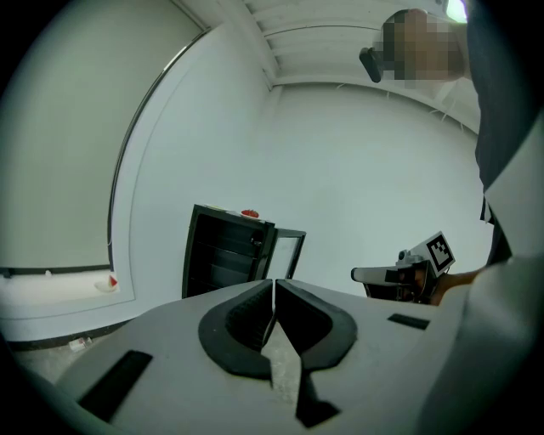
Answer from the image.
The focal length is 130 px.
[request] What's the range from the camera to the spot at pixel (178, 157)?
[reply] Maybe 69.5 cm.
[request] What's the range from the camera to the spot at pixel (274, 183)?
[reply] Maybe 121.5 cm.
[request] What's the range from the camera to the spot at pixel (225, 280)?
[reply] Maybe 80.7 cm.
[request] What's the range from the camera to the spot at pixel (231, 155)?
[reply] Maybe 110.1 cm.
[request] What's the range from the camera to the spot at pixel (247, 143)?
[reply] Maybe 124.7 cm.
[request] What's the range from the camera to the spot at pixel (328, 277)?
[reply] Maybe 99.4 cm.
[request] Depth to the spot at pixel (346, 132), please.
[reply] Roughly 101.8 cm.
